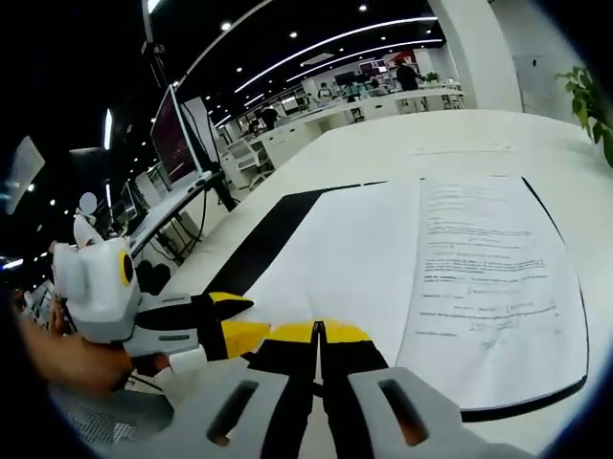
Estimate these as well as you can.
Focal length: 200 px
The surface at [397, 286] lies at roughly 0.16 m from the camera.
The estimated depth of the surface at [261, 310] from the camera is 0.21 m.
The distance between the lens and the surface at [238, 122] is 4.74 m.
Of the two, the surface at [277, 295] and the surface at [374, 184], the farther is the surface at [374, 184].
